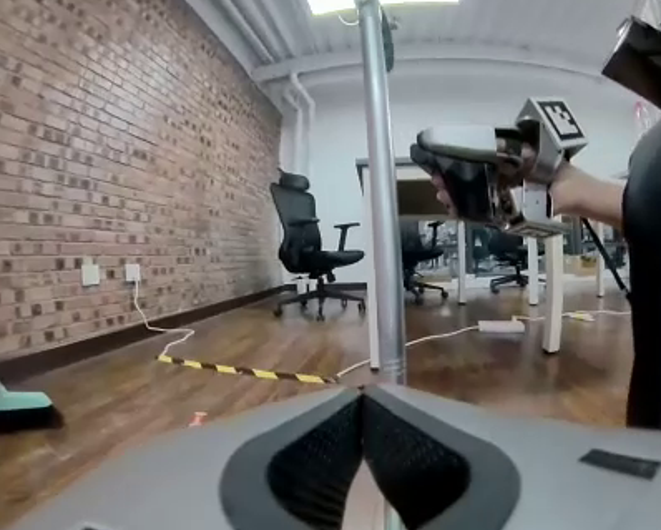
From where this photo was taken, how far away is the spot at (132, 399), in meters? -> 0.637 m
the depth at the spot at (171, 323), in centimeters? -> 144.6 cm
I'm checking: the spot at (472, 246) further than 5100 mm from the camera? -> No
